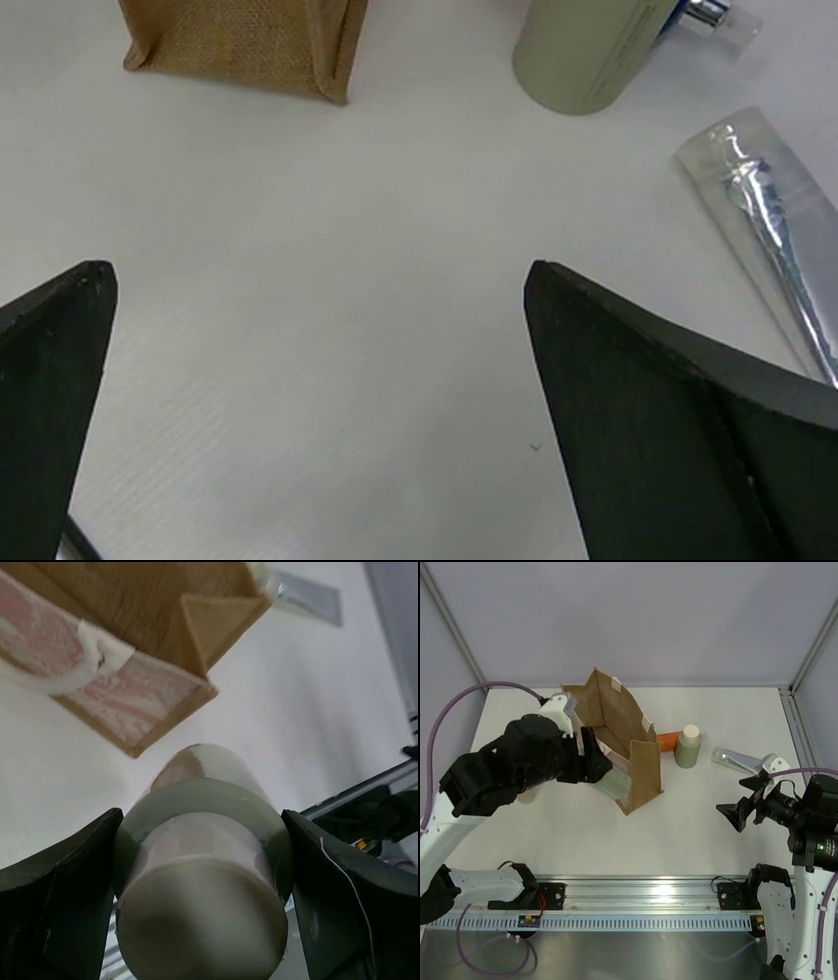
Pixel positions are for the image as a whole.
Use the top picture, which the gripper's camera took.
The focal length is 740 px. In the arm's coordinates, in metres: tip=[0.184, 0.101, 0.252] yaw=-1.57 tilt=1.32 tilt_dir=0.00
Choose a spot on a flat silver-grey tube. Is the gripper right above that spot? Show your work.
Flat silver-grey tube: pixel (814, 270)
Going straight down, the gripper lands at: (329, 431)
Error right in the image: about 0.246 m
Error up in the image: about 0.071 m
Image right, in the arm's axes = (cos(yaw), sin(yaw)) = (cos(-1.57), sin(-1.57)) = (0.001, -1.000)
Image up, in the arm's axes = (-sin(yaw), cos(yaw)) = (1.000, 0.001)
Move = error right * image right + error up * image up = 0.246 * (0.001, -1.000) + 0.071 * (1.000, 0.001) = (0.071, -0.246) m
Goal = tip + move = (0.184, 0.101) + (0.071, -0.246) = (0.255, -0.145) m
Length of the move = sqrt(0.071^2 + (-0.246)^2) = 0.256 m
Lined up (within 0.02 m)? 0.256 >= 0.02, so no
